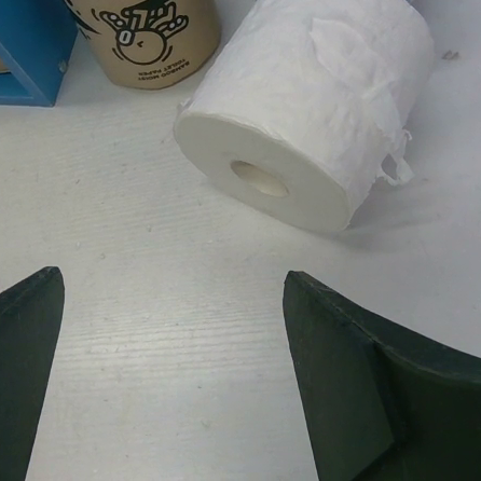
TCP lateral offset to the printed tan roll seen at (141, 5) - left 2.1 centimeters
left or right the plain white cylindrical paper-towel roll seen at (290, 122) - right
